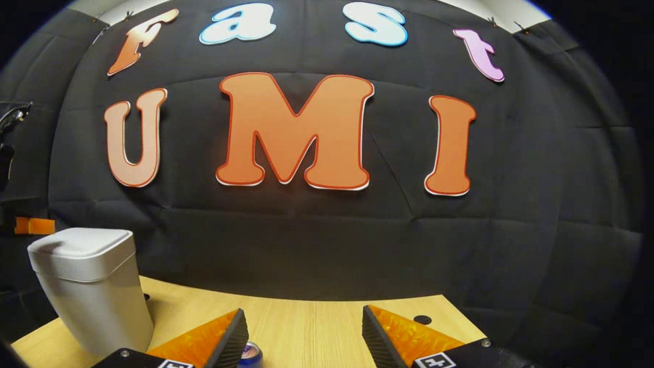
**Question:** Has the can seen at (250, 366) got more than 5 inches of space between it and the camera? Return a boolean.
**Answer:** true

**Question:** Need the farther of the spot at (145, 308) and the spot at (382, 80) from the camera.
**Answer:** the spot at (382, 80)

**Question:** Distance, the can seen at (250, 366) to the spot at (382, 80)?
**Answer:** 31.4 inches

**Question:** For this image, is the camera closer to the spot at (288, 156) or not, when compared with the spot at (429, 263)? Return a boolean.
**Answer:** true

**Question:** camera to the spot at (125, 263) distance pls
**Answer:** 12.3 inches

**Question:** Tell me the distance from the viewpoint to the spot at (176, 219).
**Answer:** 21.9 inches

**Question:** Depth reading at the spot at (407, 152)?
**Answer:** 23.9 inches

